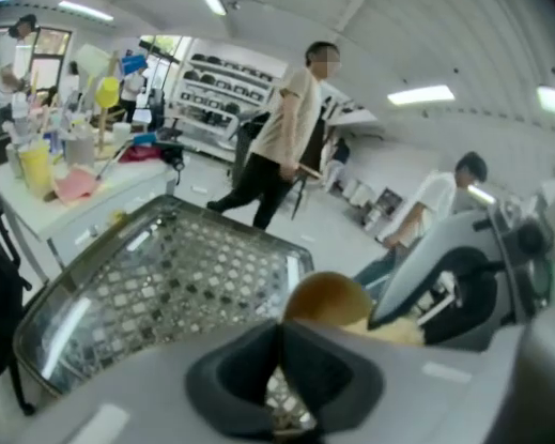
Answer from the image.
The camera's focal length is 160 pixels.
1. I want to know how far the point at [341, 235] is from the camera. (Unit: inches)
approx. 103.2in
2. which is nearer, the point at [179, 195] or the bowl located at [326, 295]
the bowl located at [326, 295]
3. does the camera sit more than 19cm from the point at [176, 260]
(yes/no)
yes
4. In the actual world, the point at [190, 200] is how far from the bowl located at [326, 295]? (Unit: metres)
approx. 1.817m
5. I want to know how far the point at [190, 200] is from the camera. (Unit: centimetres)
approx. 162.9cm
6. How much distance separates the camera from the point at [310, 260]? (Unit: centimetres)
approx. 57.0cm
